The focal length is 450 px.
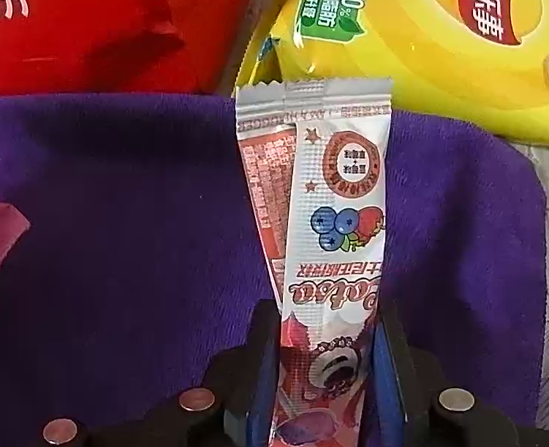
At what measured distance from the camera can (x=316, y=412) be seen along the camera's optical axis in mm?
121

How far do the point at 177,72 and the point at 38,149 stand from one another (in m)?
0.083

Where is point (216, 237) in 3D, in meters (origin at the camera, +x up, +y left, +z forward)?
(-0.006, 0.023, 0.177)

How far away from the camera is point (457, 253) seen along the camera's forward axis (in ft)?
0.468

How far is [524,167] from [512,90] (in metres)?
0.036

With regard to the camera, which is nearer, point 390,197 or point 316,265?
point 316,265

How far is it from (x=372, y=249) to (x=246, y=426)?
5.3 cm

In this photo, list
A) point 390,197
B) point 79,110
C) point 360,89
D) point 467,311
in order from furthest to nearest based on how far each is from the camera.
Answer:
1. point 79,110
2. point 390,197
3. point 467,311
4. point 360,89

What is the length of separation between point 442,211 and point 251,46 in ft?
0.360

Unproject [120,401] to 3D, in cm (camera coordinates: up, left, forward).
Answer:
(-6.7, 5.9, 15.4)

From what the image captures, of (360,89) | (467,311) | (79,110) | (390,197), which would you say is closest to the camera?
(360,89)

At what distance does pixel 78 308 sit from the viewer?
173 mm

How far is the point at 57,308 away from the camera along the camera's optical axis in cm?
17.4

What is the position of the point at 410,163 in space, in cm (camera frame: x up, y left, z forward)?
(2.2, -4.9, 15.7)

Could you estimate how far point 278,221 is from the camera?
4.32 inches

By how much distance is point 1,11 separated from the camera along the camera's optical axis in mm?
156

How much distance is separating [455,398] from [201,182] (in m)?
0.136

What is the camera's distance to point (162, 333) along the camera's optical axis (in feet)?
0.539

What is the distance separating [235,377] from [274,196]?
44mm

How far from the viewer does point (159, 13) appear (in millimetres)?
153

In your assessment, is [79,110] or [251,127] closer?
[251,127]

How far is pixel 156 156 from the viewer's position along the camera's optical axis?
0.189 m

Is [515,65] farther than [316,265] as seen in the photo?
Yes
